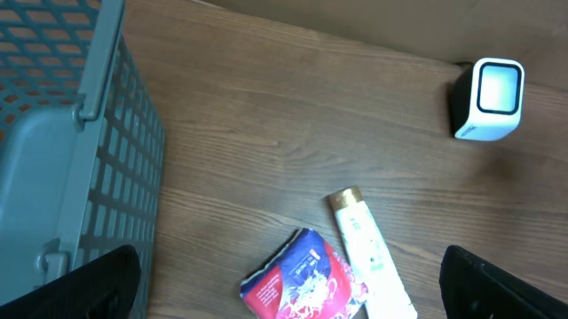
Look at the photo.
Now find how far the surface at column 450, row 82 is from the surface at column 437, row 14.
Straight line: 13.7 centimeters.
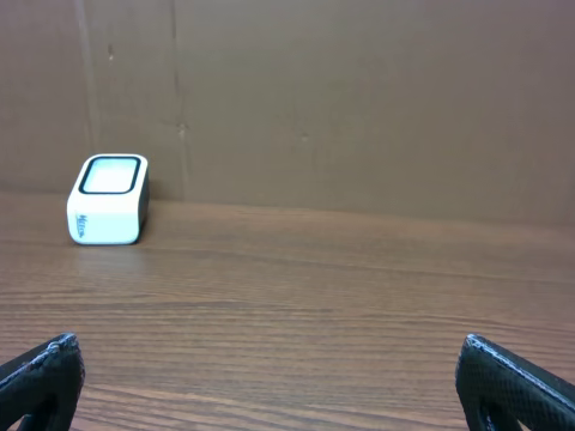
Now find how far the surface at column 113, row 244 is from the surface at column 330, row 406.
Straight line: 34.8 centimeters.
